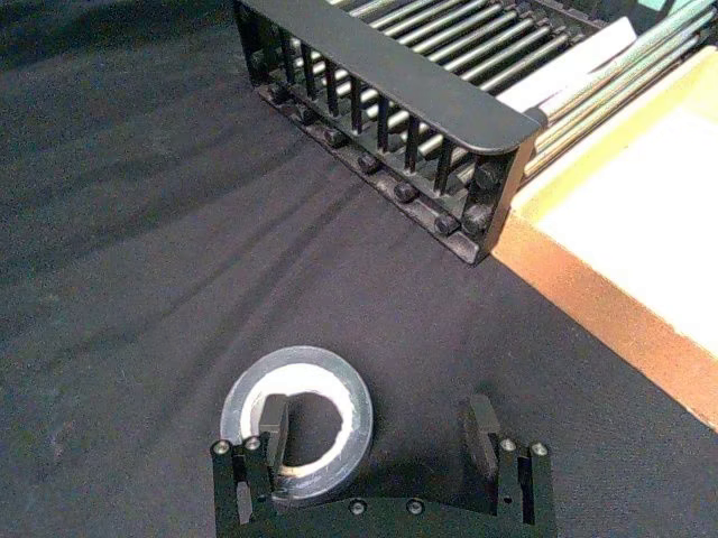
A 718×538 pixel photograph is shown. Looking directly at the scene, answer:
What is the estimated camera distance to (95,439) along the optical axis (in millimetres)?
193

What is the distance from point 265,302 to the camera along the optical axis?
0.751 feet

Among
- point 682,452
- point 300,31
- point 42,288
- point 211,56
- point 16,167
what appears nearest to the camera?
point 682,452

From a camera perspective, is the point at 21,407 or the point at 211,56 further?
the point at 211,56

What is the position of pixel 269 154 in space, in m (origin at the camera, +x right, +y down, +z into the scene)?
(-0.061, -0.080, 0.291)

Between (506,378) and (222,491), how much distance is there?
12.9cm

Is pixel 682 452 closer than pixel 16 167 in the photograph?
Yes

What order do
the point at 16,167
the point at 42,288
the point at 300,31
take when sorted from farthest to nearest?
1. the point at 16,167
2. the point at 42,288
3. the point at 300,31

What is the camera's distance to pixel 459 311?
222 mm

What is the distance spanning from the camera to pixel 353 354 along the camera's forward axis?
8.32 inches

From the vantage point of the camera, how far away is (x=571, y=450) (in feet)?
0.606

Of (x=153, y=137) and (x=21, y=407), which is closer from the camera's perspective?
(x=21, y=407)

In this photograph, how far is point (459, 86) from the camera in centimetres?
18.1

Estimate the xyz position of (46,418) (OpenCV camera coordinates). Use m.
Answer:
(-0.143, 0.065, 0.199)

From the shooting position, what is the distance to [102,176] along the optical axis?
0.284 metres

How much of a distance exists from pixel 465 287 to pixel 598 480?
0.336ft

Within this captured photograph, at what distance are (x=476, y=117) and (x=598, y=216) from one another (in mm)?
126

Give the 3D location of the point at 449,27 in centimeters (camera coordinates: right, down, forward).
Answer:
(7.1, -20.3, 35.8)

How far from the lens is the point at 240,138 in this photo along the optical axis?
30.0cm

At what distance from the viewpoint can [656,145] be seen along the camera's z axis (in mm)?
283

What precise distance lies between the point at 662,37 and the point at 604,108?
40 millimetres

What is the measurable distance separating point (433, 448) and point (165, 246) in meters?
0.181

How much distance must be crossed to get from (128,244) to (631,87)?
0.969 ft
